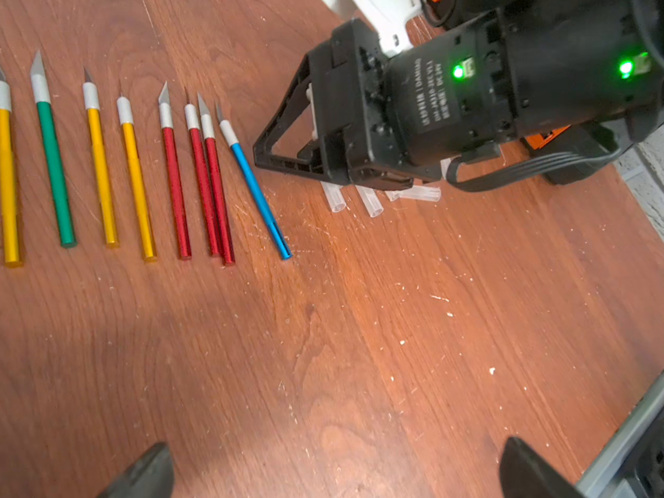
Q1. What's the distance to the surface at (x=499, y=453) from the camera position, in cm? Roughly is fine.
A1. 27 cm.

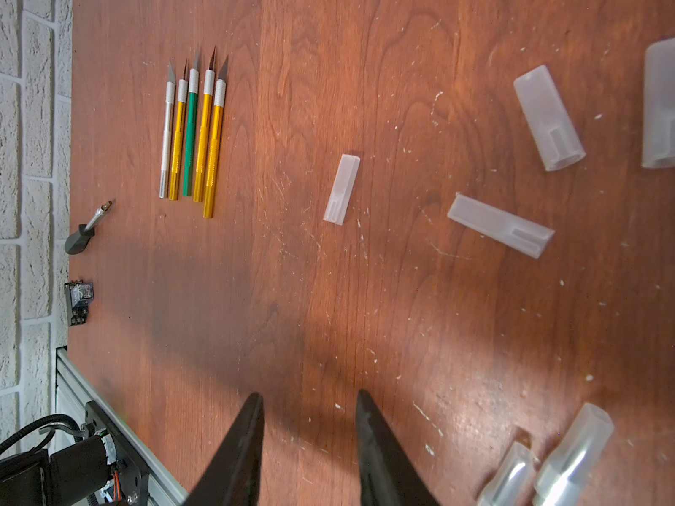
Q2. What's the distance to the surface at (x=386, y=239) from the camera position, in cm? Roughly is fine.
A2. 17 cm.

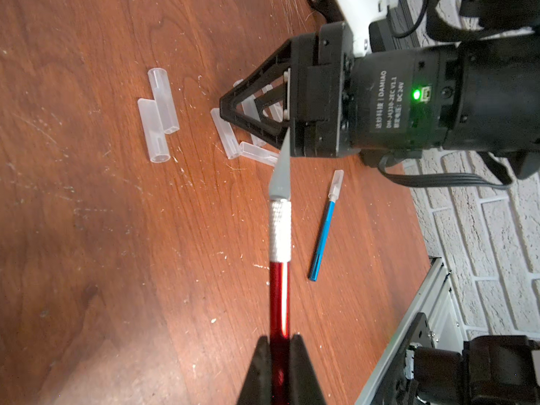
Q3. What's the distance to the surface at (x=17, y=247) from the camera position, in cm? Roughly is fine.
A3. 13 cm.

